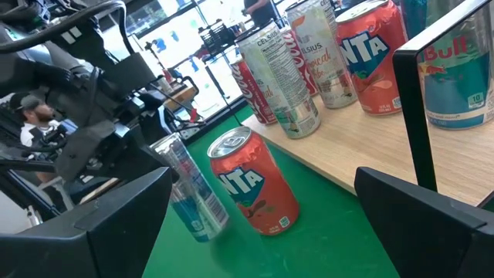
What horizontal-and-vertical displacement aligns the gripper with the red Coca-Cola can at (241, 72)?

1.7 cm left and 1.5 cm up

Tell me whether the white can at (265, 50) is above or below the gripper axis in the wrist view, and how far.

5.0 cm up

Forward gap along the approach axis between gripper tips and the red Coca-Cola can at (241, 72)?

Roughly 31.5 cm

